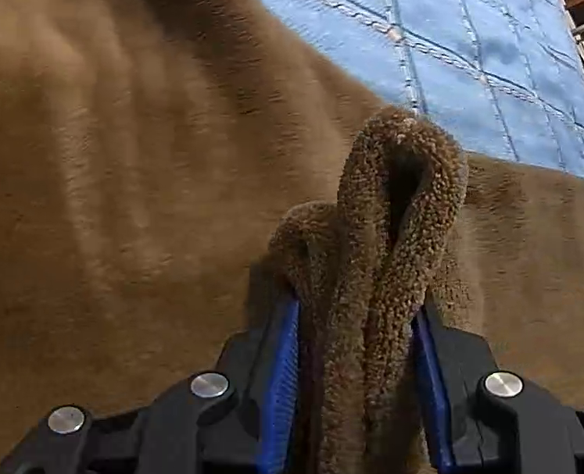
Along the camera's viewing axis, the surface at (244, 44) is 0.159 m out.
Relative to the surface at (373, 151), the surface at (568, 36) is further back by 0.588 m.
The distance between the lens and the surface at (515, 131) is 0.419 m.
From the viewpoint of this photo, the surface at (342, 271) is 0.108 m away.
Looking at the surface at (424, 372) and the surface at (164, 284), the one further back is the surface at (164, 284).
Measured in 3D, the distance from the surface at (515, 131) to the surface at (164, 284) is 0.399 m.
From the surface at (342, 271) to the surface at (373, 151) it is 0.029 m.
